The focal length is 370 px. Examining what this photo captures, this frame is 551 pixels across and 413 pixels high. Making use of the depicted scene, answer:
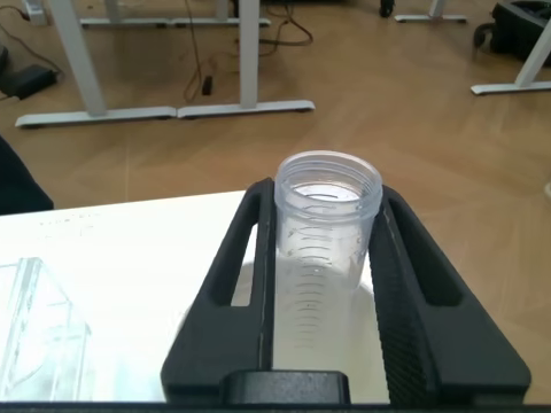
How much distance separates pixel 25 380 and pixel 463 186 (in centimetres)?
147.6

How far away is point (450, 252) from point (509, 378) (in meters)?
1.183

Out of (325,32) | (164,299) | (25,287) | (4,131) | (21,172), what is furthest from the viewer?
(325,32)

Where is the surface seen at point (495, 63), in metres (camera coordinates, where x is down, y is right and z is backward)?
(-0.835, 1.285, -2.114)

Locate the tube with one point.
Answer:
[324,234]

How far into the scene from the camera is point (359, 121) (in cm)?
162.8

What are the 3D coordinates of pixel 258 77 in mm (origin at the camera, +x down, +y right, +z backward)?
(-628, -79, -1824)

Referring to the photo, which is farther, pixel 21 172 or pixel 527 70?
pixel 527 70

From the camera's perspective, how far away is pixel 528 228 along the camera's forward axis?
1.241 meters

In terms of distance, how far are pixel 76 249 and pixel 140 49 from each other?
78.14 inches

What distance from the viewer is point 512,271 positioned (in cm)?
111.4

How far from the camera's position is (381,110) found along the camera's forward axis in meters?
1.690

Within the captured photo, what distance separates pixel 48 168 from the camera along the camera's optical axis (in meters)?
1.316

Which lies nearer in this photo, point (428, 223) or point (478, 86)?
point (428, 223)

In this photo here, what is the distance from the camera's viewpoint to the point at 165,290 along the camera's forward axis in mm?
230

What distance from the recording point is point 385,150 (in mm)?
1490

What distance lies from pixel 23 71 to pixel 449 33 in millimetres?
2386

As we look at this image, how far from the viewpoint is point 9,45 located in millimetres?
1910
